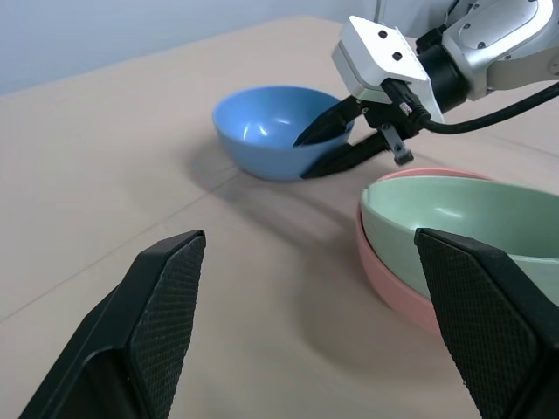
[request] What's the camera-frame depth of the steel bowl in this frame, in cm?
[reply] There isn't a steel bowl in this view.
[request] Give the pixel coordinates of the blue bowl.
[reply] (270, 131)
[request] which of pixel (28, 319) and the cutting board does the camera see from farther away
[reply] I don't see a cutting board.
